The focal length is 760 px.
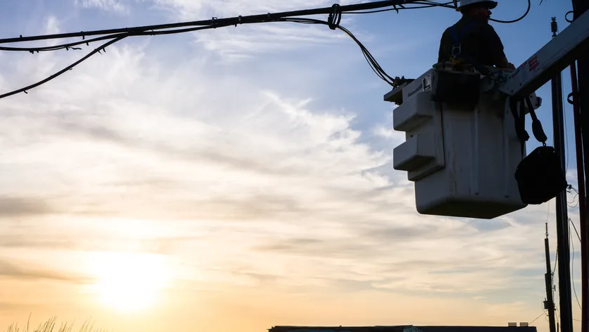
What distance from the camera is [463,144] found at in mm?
4340

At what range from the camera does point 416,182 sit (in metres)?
4.61

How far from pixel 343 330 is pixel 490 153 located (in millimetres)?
44382

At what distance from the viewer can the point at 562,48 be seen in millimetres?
4927

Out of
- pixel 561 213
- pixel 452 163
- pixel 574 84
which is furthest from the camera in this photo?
pixel 561 213

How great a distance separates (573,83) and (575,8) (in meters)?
0.91

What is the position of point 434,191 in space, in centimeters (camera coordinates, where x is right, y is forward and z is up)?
(80, 439, -15)

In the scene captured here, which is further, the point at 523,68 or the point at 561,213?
the point at 561,213

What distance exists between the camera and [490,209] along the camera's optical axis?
4557mm

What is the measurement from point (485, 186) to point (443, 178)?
25 centimetres

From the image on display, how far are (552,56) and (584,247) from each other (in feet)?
12.4

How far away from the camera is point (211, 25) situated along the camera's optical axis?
30.0 ft

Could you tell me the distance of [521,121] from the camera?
4.60 meters

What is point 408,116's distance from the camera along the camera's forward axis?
448 cm

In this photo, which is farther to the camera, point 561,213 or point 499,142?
point 561,213

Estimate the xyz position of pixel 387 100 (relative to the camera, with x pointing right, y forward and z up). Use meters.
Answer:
(0.64, 5.21, 0.45)

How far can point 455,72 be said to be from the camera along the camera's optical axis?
444cm

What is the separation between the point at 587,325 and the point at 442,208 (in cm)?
465

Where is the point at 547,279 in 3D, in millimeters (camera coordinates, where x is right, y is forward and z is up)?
(11873, 36016, -5314)

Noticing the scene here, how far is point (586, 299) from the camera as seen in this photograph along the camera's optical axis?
7903mm

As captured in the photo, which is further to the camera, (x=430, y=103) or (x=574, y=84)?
(x=574, y=84)

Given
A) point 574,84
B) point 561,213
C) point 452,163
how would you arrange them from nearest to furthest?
point 452,163, point 574,84, point 561,213

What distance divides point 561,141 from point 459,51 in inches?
359
